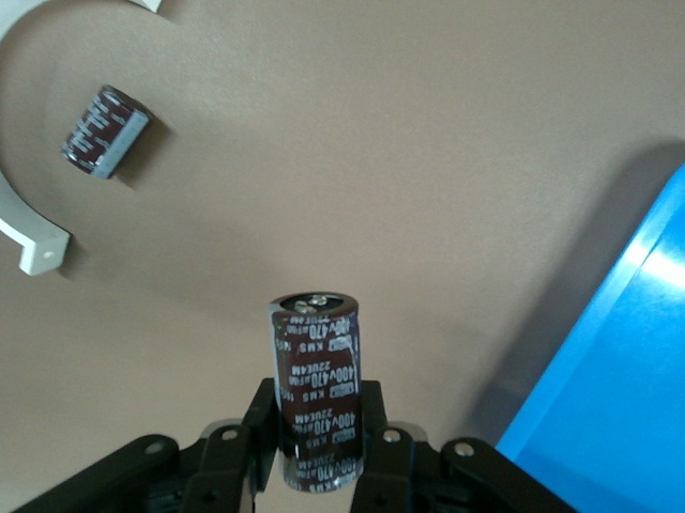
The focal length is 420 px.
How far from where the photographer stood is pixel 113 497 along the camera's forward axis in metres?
0.093

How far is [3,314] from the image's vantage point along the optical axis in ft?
0.925

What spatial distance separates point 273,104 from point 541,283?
0.642ft

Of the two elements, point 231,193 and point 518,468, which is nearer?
point 518,468

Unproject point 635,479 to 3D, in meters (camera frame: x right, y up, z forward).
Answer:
(0.191, -0.144, 0.271)

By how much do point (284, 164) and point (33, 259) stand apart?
162 millimetres

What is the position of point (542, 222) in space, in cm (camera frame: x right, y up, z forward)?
(11.8, 2.3, 24.8)

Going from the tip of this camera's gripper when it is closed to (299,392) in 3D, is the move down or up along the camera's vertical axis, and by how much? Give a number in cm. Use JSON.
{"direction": "up", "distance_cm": 2.2}

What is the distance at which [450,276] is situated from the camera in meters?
0.258

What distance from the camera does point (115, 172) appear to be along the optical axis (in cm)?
25.8

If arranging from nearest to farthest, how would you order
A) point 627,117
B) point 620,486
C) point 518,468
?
point 518,468 → point 627,117 → point 620,486

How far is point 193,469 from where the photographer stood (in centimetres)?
11.0

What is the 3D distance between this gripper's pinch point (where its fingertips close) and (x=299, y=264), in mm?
116

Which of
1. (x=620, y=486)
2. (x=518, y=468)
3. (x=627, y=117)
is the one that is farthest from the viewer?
(x=620, y=486)

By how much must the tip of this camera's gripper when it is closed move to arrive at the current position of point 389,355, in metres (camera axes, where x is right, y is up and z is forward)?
(0.038, 0.001, 0.105)

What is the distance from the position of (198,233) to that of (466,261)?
0.553 ft

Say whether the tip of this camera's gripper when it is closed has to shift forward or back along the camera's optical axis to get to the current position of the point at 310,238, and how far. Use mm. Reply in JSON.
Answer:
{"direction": "forward", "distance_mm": 95}

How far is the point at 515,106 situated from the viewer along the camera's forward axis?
237 mm

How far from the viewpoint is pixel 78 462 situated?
0.982ft

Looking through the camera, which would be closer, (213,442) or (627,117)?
(213,442)

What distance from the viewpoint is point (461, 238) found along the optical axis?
25.3 centimetres

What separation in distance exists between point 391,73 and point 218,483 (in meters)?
0.223

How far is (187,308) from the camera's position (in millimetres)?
272

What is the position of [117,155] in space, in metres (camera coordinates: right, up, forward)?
(-0.131, 0.061, 0.237)

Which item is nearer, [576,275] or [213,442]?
[213,442]

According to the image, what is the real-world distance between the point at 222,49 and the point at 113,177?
0.104 meters

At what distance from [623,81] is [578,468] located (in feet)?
0.798
